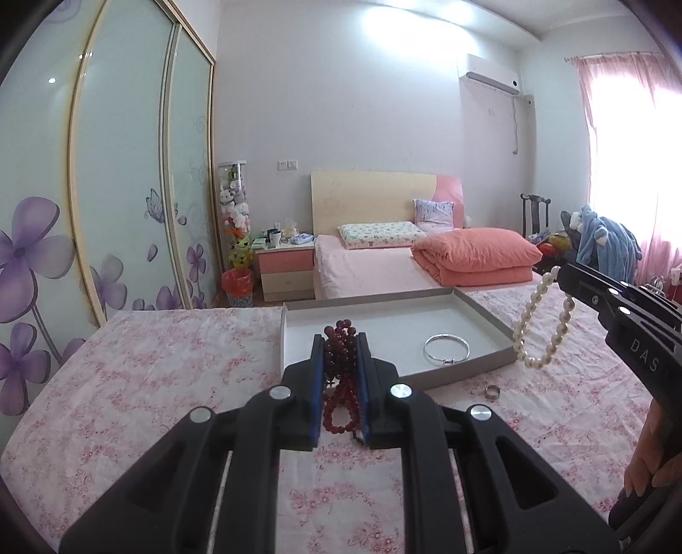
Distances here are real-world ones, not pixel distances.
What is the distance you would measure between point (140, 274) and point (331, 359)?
1.317m

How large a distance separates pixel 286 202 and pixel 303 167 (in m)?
0.346

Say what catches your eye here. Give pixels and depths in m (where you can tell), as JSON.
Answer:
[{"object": "nightstand", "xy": [286, 272], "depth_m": 2.047}, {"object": "orange quilt", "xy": [473, 255], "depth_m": 1.215}, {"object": "thin silver bangle", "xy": [446, 349]}, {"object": "grey tray", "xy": [490, 319], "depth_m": 0.370}, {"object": "dark red bead bracelet", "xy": [341, 396]}, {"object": "small silver ring", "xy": [493, 392]}]

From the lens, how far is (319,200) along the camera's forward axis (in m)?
2.162

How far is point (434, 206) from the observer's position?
2.202 metres

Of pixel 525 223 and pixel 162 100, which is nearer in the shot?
pixel 162 100

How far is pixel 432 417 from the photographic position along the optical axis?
6.3 centimetres

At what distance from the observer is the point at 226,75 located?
1.672 metres

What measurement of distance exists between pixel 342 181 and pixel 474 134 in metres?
1.552

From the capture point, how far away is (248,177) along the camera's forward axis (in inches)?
81.32

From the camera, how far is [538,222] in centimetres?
209.8

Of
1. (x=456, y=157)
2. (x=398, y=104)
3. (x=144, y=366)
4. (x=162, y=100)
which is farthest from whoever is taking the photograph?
(x=456, y=157)

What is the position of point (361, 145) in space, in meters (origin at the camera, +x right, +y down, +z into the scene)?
(0.188, -1.178, 2.115)

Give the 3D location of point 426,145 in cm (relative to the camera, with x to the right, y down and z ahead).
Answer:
(82.6, -127.2, 217.9)

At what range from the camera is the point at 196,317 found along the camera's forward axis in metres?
0.445

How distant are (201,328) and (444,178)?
2.469 m

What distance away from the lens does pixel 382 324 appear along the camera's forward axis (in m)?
0.421

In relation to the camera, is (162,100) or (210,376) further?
(162,100)
